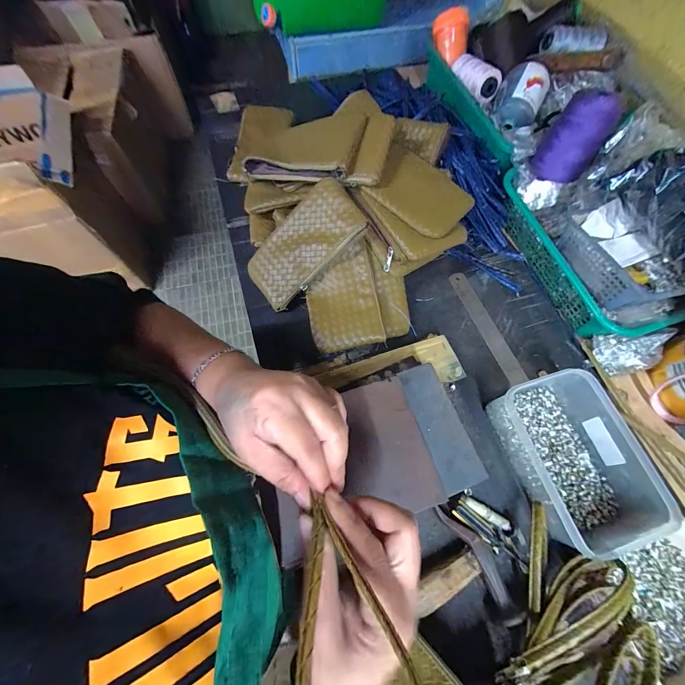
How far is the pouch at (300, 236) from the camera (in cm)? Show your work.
Edges: (349, 197), (258, 289)
True span ≈ 20.5 cm
Apparent span = √((349 - 258)² + (289 - 197)²) = 129 px
Focal length ≈ 300 px
Depth = focal length × true span / apparent span = 300 × 20.5 / 129 = 47.7 cm
